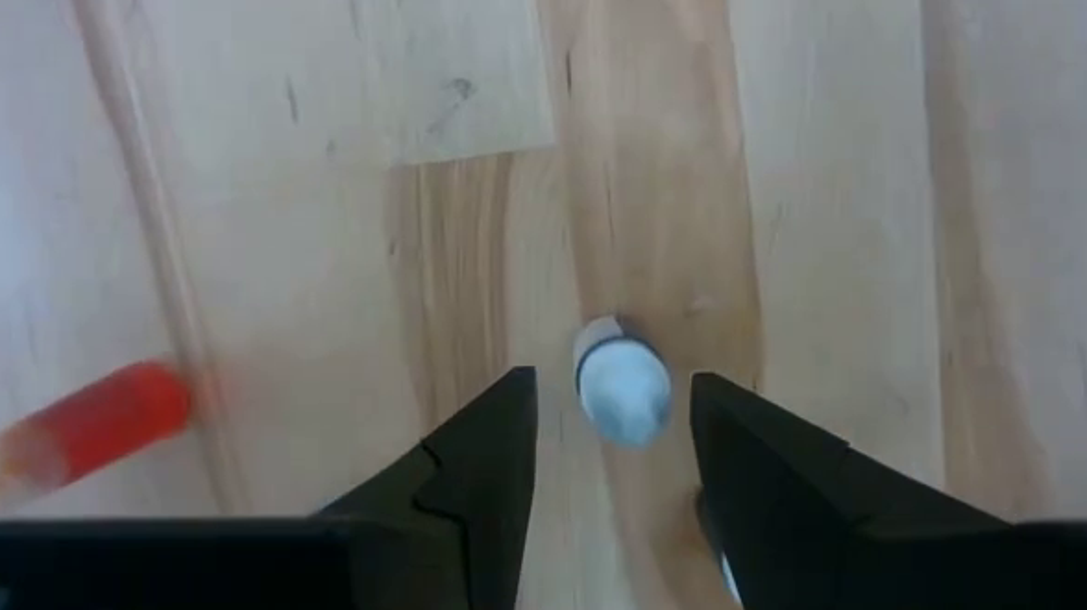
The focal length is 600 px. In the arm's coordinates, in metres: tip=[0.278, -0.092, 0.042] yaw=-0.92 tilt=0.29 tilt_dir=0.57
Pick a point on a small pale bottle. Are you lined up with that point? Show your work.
Small pale bottle: pixel (622, 381)
Where the gripper would land: (617, 394)
Gap right in the picture ≈ 0.001 m
Gap up in the picture ≈ 0.003 m
Picture right, in the arm's axes = (cos(yaw), sin(yaw)) = (cos(-0.92), sin(-0.92)) = (0.606, -0.796)
Picture up, in the arm's axes = (-sin(yaw), cos(yaw)) = (0.796, 0.606)
Move = gap right × picture right + gap up × picture up = 0.001 × (0.606, -0.796) + 0.003 × (0.796, 0.606) = (0.003, 0.001) m
New position = tip + move = (0.278, -0.092) + (0.003, 0.001) = (0.281, -0.091) m
Distance to move = √(0.003² + 0.001²) = 0.003 m
Lined up (within 0.02 m)? 0.003 < 0.02, so yes
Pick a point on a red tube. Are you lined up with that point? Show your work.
Red tube: pixel (93, 422)
Where the gripper would land: (617, 394)
Gap right in the picture ≈ -0.107 m
Gap up in the picture ≈ -0.009 m
Picture right, in the arm's axes = (cos(yaw), sin(yaw)) = (cos(-0.92), sin(-0.92)) = (0.606, -0.796)
Picture up, in the arm's axes = (-sin(yaw), cos(yaw)) = (0.796, 0.606)
Move = gap right × picture right + gap up × picture up = -0.107 × (0.606, -0.796) + (-0.009) × (0.796, 0.606) = (-0.072, 0.080) m
New position = tip + move = (0.278, -0.092) + (-0.072, 0.080) = (0.206, -0.012) m
Distance to move = √((-0.072)² + 0.080²) = 0.108 m
Lined up (within 0.02 m)? 0.108 ≥ 0.02, so no
